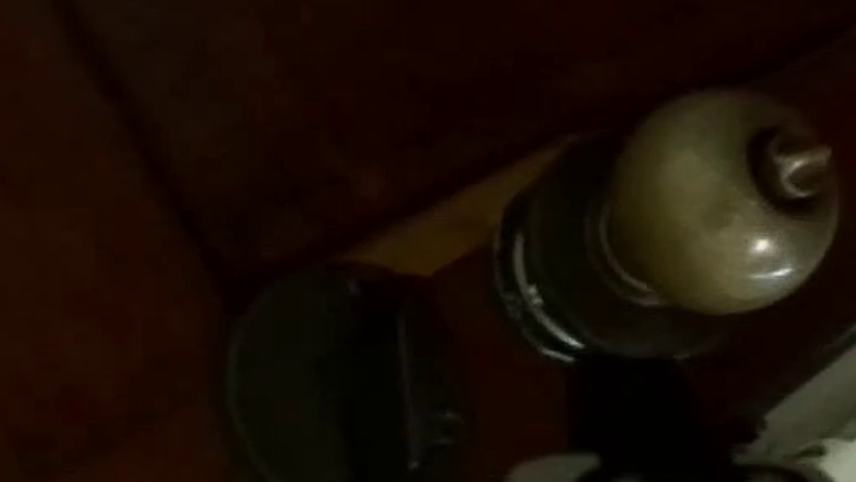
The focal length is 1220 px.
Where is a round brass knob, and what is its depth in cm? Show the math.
Position in the image: (720, 191)
Endpoints: (611, 178), (836, 226)
Size in the image = √((836 − 611)² + (226 − 178)²) = 230 px
Physical size ≈ 5.1 cm
Distance = focal length × physical size / size in the image = 1220 × 5.1 / 230 = 27.1 cm
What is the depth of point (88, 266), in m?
0.274
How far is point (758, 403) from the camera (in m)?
0.351
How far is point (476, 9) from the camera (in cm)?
36.6
